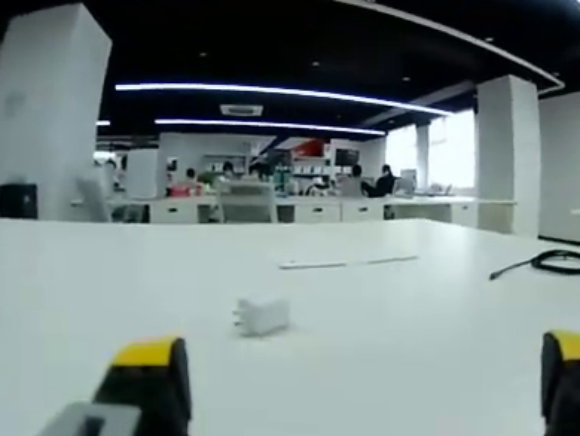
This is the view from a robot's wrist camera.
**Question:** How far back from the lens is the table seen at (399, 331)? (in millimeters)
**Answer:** 309 mm

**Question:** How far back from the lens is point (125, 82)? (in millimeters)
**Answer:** 4495 mm

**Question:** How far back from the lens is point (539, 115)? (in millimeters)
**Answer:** 3883 mm

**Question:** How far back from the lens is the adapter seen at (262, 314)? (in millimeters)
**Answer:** 317 mm

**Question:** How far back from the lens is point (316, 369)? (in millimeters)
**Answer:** 248 mm

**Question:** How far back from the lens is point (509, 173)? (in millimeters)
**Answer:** 3672 mm

